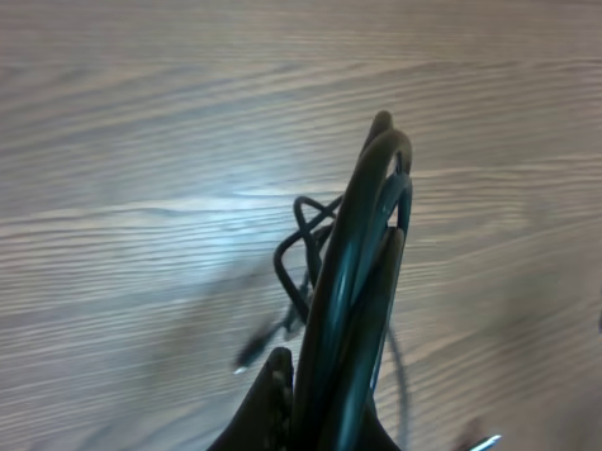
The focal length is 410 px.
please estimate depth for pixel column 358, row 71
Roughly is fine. 41 centimeters
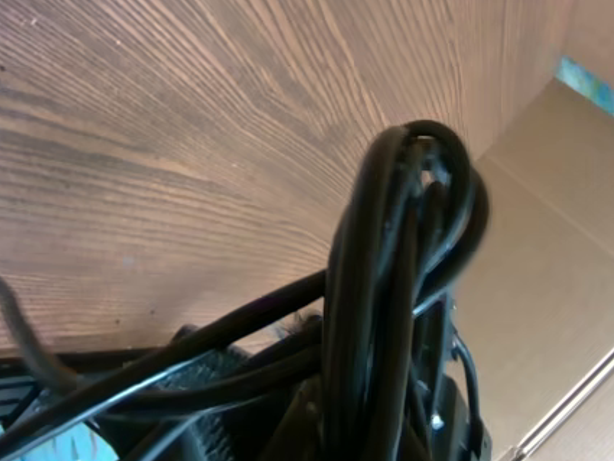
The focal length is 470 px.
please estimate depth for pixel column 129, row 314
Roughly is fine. 46 centimeters
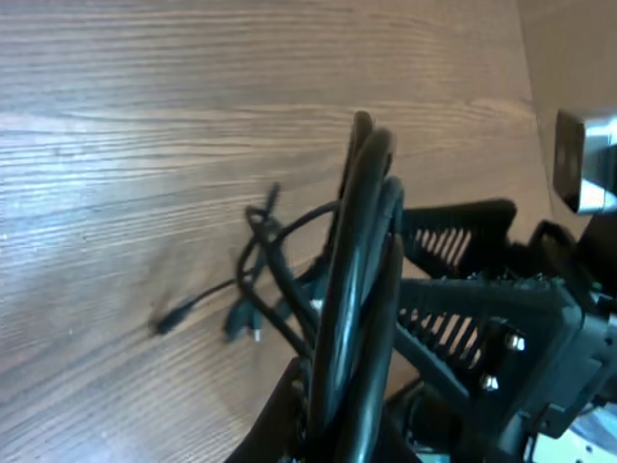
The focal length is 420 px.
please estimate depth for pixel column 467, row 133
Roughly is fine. 67 centimeters
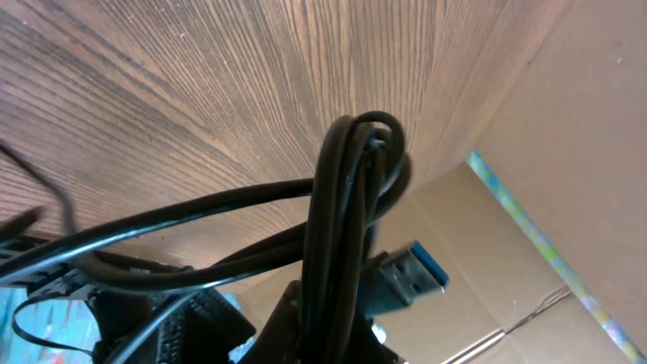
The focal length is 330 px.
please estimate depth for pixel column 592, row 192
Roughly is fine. 65 centimeters
